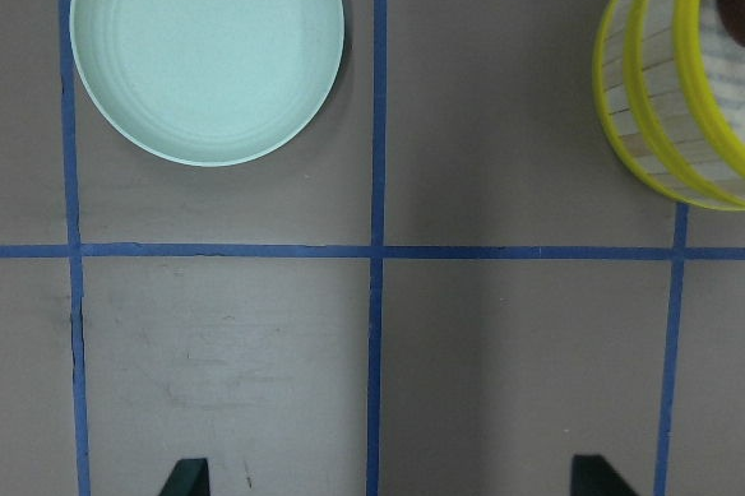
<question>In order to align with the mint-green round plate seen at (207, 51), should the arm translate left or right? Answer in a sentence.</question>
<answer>Measured against the claw, the mint-green round plate seen at (207, 51) lies left.</answer>
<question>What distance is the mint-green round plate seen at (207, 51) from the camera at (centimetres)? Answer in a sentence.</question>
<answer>The mint-green round plate seen at (207, 51) is at a depth of 45.1 centimetres.</answer>
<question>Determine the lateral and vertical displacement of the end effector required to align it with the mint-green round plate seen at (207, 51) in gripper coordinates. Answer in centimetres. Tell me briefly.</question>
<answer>Shift 11.4 centimetres to the left and 18.4 centimetres up.</answer>
